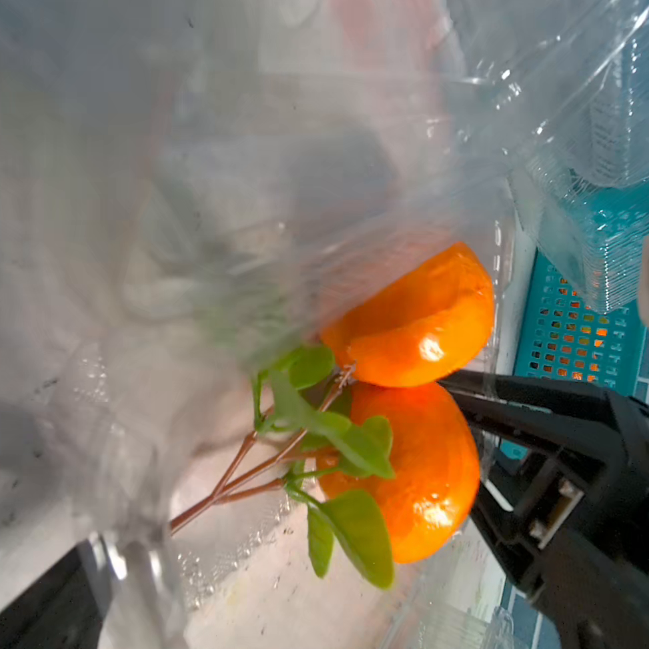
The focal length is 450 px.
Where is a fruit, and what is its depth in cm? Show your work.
Position in the image: (420, 328)
Edges: (354, 373), (492, 282)
Apparent size = √((492 - 354)² + (373 - 282)²) = 165 px
Actual size ≈ 5.4 cm
Depth = focal length · actual size / apparent size = 450 · 5.4 / 165 = 14.7 cm
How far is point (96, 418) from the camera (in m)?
0.11
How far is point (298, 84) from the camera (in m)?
0.15
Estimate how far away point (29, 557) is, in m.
0.10
